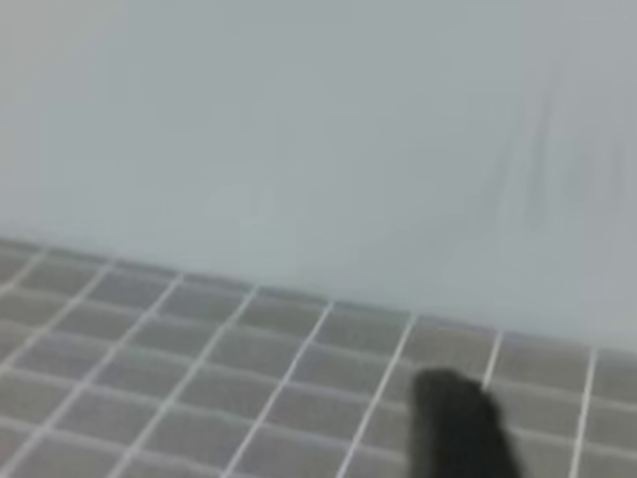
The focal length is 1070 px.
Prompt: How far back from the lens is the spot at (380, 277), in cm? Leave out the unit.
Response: 62.6

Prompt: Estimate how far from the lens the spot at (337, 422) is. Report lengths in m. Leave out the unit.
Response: 0.528

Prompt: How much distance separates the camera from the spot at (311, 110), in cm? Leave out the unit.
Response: 58.9

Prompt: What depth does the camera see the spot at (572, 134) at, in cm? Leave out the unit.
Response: 54.8

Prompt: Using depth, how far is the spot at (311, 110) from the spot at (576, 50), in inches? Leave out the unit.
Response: 5.6

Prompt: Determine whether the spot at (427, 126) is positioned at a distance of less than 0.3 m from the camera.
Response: no

